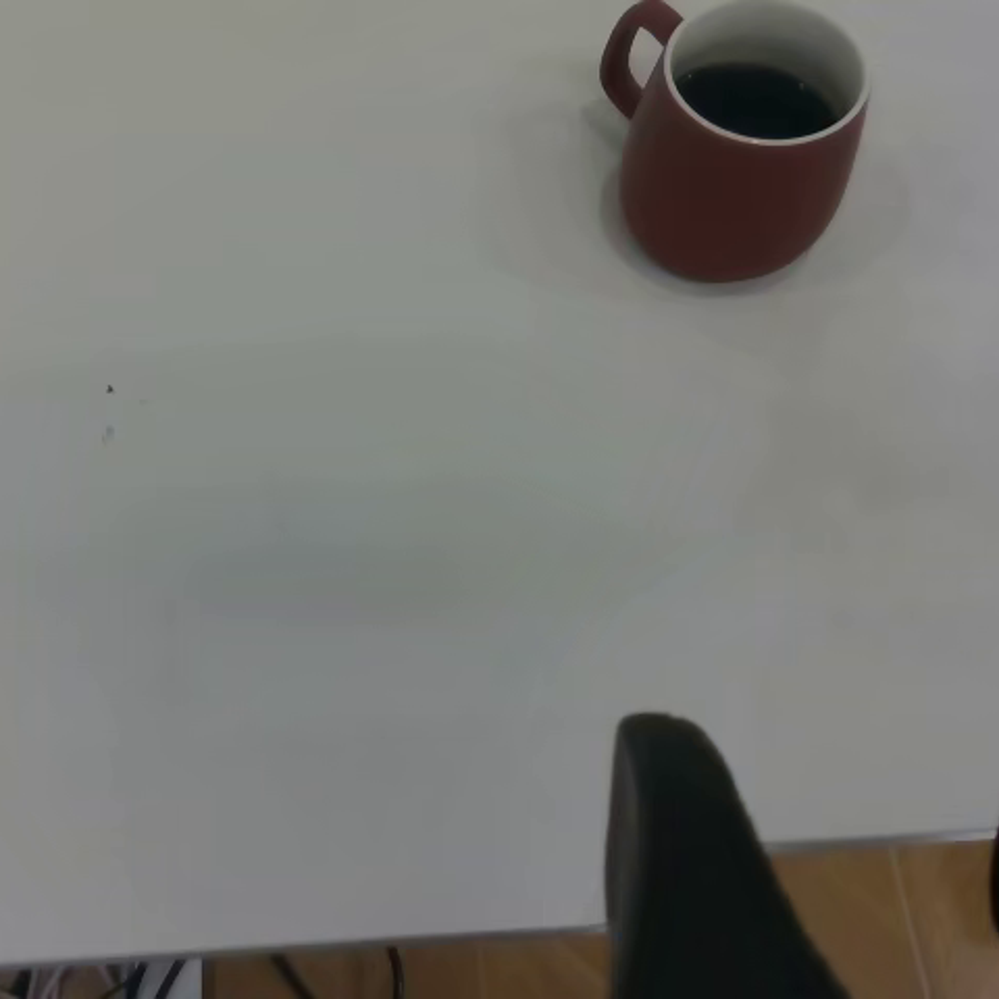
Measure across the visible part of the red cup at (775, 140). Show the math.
True span ≈ 9.4 cm
Opposite edges: (627, 140), (858, 140)
Apparent span = 858 - 627 = 231 px
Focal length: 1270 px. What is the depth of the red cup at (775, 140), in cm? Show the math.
Distance from the camera = focal length * true span / apparent span = 1270 * 9.4 / 231 = 51.7 cm
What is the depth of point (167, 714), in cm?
48.3
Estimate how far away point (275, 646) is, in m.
0.494
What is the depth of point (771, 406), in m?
0.534
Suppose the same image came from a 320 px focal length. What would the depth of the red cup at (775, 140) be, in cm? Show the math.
Distance from the camera = focal length * true span / apparent span = 320 * 9.4 / 231 = 13.0 cm
